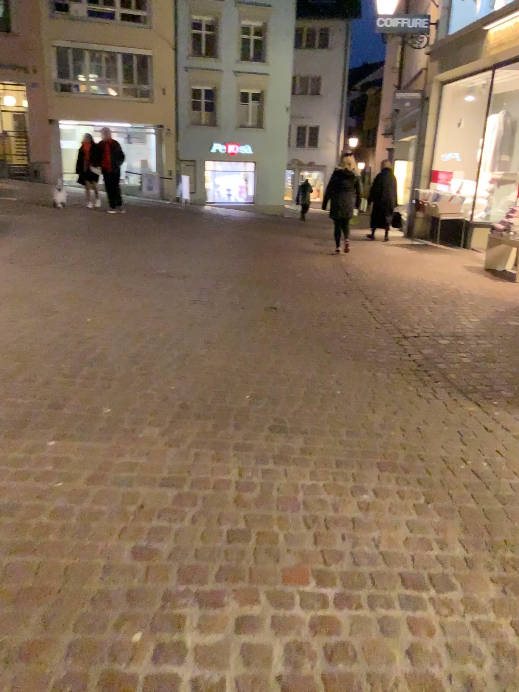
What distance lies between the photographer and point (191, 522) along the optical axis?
2119mm

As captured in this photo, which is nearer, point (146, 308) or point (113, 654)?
point (113, 654)

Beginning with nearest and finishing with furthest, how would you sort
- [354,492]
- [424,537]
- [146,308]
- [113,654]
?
[113,654]
[424,537]
[354,492]
[146,308]

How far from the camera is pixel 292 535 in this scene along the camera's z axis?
2082mm

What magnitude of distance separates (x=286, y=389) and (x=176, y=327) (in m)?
1.29

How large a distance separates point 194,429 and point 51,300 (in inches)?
92.4

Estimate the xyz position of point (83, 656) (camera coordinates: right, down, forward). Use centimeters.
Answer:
(-46, 84, 152)

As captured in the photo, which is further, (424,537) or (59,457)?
(59,457)

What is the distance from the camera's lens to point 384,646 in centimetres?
160

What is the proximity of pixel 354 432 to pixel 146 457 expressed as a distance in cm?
107

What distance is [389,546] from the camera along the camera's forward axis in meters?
2.06

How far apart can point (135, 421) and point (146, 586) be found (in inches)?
46.4

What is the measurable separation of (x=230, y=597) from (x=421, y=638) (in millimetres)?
570

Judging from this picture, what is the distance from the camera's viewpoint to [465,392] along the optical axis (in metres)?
3.64

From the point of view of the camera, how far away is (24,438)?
263 centimetres

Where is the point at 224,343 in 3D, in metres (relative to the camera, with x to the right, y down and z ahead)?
(-0.25, 0.04, 4.14)

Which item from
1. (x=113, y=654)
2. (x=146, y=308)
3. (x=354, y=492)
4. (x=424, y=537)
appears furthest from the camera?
(x=146, y=308)

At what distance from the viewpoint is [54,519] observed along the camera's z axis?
6.79 feet

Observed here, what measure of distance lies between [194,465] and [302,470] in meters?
0.47

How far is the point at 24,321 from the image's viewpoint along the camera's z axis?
4.12 metres

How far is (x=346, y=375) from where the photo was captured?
148 inches

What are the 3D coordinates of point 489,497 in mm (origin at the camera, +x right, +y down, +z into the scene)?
(972, 669, 2422)

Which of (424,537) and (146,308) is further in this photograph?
(146,308)
